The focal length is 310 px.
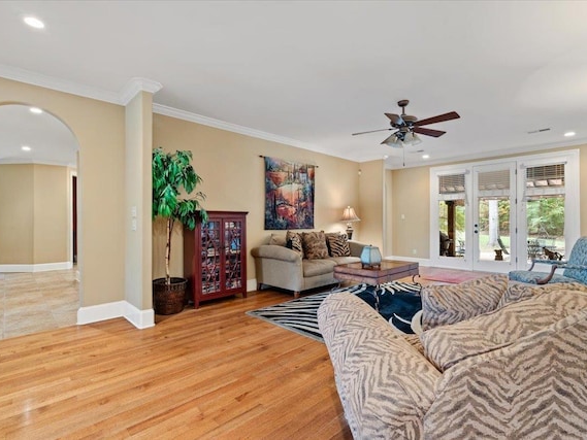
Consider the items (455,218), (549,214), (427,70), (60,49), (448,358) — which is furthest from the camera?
(455,218)

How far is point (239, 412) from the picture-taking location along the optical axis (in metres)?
1.86

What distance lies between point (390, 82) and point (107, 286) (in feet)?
12.9

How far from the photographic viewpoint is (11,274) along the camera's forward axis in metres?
6.52

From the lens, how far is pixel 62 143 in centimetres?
574

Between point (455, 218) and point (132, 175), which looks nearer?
point (132, 175)

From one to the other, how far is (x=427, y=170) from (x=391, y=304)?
16.3 feet

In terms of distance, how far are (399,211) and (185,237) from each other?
6.11m

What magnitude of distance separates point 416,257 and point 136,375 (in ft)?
23.8

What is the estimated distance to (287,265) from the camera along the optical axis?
4573 mm

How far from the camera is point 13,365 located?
2426mm

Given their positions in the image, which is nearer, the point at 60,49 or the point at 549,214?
the point at 60,49

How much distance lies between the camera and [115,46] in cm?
267

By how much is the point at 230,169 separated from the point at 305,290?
217 centimetres

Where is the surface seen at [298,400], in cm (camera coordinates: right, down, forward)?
(3, 115, 200)

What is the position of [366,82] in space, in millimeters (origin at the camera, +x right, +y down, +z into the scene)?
(791, -1492, 3433)

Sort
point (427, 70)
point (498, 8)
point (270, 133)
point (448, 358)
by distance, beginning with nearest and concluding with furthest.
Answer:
1. point (448, 358)
2. point (498, 8)
3. point (427, 70)
4. point (270, 133)

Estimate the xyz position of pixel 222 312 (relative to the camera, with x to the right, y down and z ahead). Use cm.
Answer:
(-88, 114, 381)

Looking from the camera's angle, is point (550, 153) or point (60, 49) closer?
point (60, 49)

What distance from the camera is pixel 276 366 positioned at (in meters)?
2.45

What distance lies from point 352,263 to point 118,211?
3179mm

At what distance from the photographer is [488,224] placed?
7015 millimetres

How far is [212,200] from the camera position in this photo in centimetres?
458
